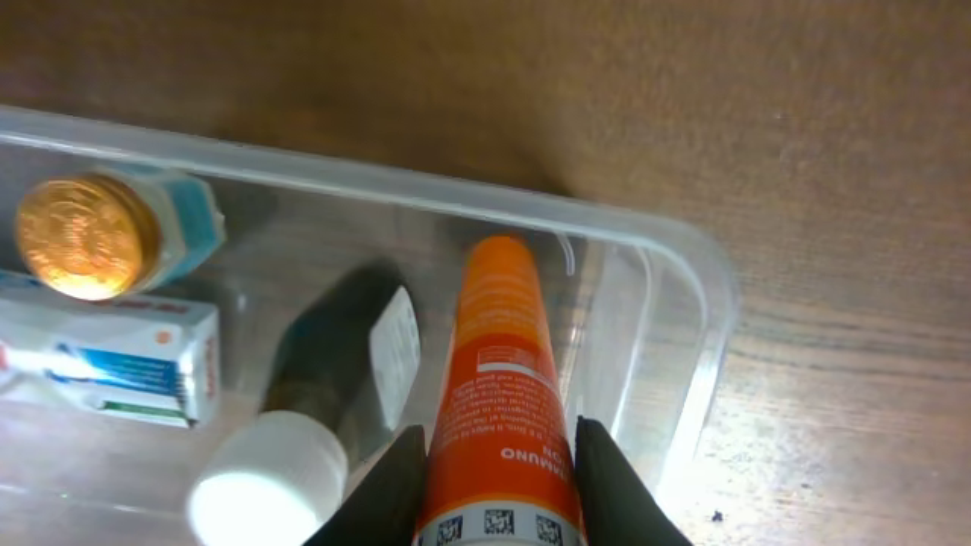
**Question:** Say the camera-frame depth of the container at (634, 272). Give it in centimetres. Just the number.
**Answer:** 20.6

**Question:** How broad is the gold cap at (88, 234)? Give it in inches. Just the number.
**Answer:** 1.6

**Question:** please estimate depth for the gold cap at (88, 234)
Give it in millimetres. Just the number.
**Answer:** 152

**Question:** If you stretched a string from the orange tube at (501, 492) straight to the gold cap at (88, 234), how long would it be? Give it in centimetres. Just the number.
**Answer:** 15.5

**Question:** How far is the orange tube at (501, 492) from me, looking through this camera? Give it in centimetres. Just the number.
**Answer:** 7.1

